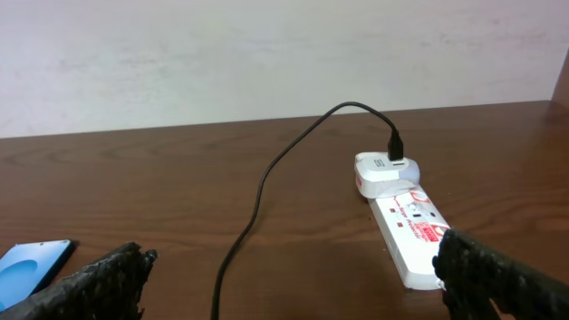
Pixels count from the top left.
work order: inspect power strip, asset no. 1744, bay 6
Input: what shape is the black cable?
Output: it's long and thin, bending in a curve that arches over at the top.
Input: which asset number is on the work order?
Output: asset no. 1744
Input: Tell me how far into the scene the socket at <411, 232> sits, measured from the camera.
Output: 29.4 centimeters
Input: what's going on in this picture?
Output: a black cable runs across a dark brown wooden surface to a white block on a white strip, with a pale wall behind and black gripper fingers at the edges.
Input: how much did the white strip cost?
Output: can't tell from the photo
